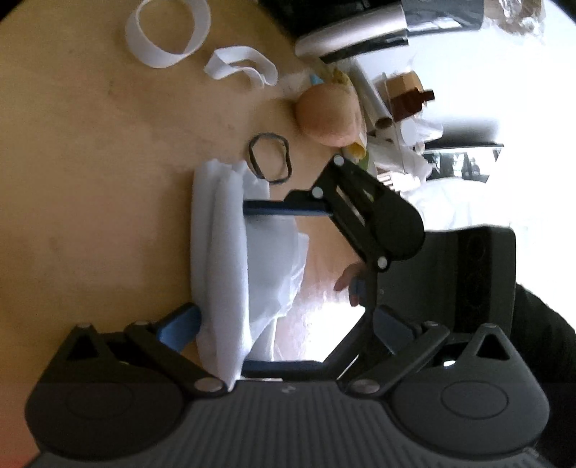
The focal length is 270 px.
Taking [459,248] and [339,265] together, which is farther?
[339,265]

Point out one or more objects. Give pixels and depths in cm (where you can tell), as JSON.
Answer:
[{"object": "peach-coloured ball", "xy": [331, 115], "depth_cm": 25.6}, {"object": "black rubber band", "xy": [270, 157]}]

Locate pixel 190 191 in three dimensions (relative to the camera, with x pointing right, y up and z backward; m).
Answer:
(-0.058, 0.029, -0.154)

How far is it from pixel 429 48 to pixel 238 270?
3.070 feet

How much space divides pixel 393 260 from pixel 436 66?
0.924m

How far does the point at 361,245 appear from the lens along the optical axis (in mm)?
178

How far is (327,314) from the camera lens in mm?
332

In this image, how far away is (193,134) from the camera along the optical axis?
0.508 feet

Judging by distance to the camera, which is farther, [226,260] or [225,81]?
[225,81]

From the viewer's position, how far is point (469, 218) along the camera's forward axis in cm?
33.6

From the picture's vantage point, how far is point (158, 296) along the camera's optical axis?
128mm

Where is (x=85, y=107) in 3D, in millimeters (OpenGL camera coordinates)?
(-96, 63, -89)

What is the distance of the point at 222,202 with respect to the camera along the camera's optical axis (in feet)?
0.481

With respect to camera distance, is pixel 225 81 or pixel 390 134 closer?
pixel 225 81

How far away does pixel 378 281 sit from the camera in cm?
17.7

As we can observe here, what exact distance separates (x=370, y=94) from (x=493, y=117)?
983mm

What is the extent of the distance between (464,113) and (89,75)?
1.287 metres

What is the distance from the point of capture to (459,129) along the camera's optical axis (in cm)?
101.6
